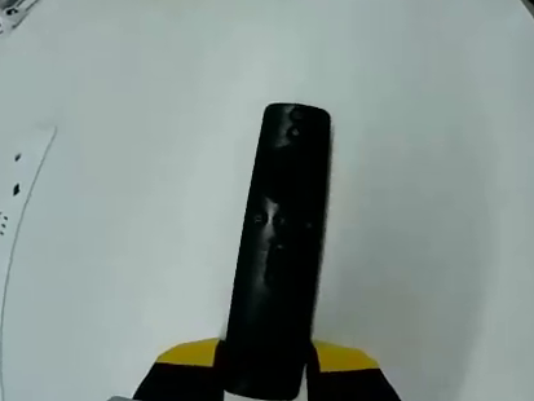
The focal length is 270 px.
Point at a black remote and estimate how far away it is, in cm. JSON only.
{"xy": [265, 347], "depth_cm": 10.5}
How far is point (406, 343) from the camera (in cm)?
12.2
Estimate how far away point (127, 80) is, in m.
0.178
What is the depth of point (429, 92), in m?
0.165
